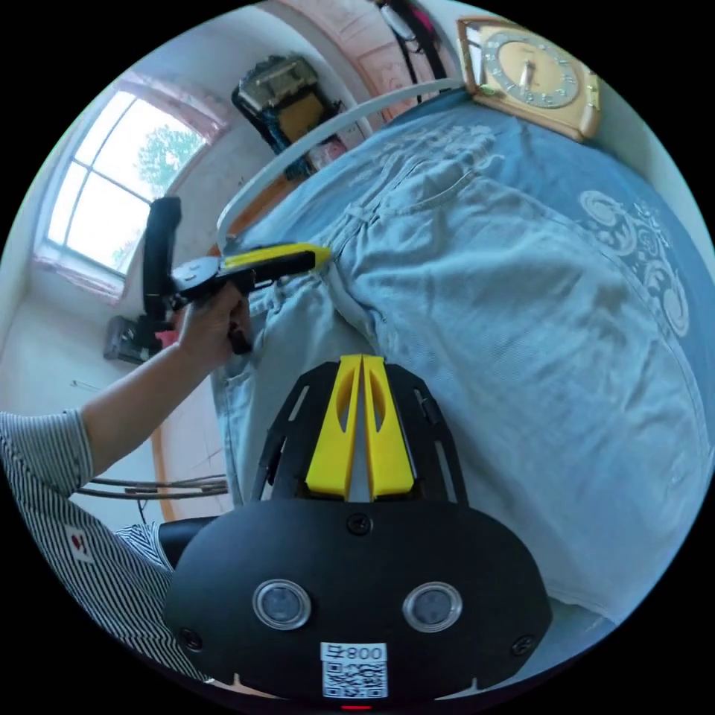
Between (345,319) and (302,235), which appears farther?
(302,235)

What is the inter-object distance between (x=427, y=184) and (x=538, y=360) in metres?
0.23

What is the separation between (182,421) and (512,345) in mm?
2413

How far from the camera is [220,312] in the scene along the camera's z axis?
0.19m

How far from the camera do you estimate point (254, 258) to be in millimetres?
195

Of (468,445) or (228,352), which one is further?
(228,352)

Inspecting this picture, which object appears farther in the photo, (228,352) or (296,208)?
(296,208)

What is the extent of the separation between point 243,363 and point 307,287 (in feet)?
0.47

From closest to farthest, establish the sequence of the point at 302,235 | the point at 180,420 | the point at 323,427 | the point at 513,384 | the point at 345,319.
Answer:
the point at 323,427 < the point at 513,384 < the point at 345,319 < the point at 302,235 < the point at 180,420

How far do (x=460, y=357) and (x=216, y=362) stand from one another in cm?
27.2

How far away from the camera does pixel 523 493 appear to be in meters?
0.12

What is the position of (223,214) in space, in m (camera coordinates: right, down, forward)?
(-0.326, -0.353, 0.358)

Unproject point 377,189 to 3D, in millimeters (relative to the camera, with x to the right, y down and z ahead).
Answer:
(26, -260, 251)

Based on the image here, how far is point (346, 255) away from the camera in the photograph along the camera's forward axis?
0.24 m

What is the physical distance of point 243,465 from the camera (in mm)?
238

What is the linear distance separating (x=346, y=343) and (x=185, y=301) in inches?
6.85

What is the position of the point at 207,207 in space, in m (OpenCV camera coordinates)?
(-1.722, -1.740, 1.566)

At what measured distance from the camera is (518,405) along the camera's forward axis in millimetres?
143

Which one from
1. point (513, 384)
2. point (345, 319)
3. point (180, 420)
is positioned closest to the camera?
point (513, 384)

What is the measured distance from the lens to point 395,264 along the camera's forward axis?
0.20m

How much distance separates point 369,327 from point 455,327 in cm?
8.1

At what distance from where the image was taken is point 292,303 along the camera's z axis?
260mm

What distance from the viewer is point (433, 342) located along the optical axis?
0.17 metres
